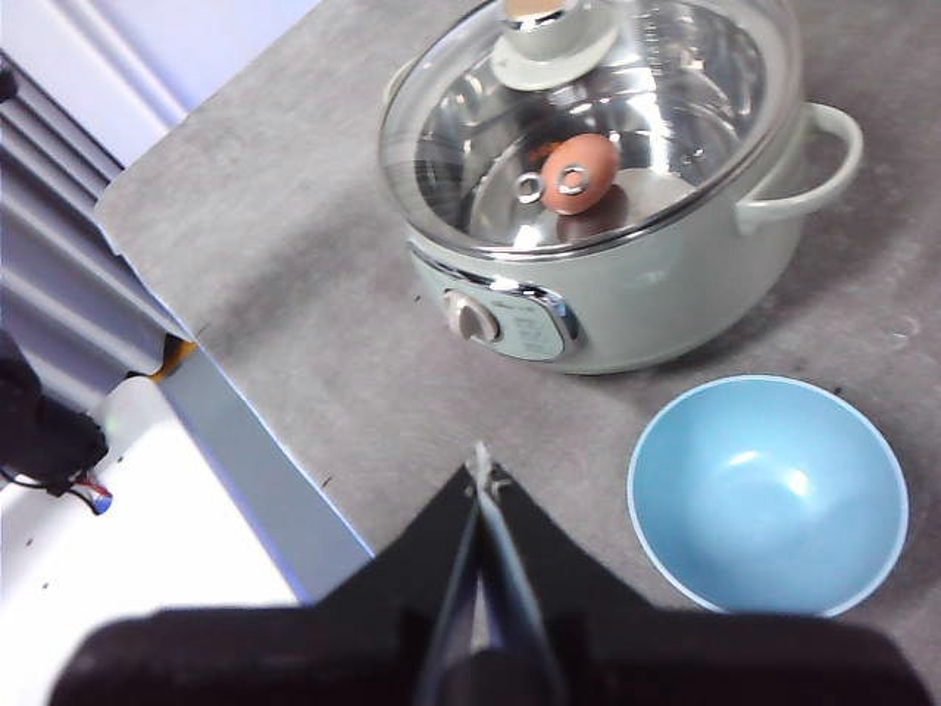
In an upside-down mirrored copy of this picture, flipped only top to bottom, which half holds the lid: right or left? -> Right
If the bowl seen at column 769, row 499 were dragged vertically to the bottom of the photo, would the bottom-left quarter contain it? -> No
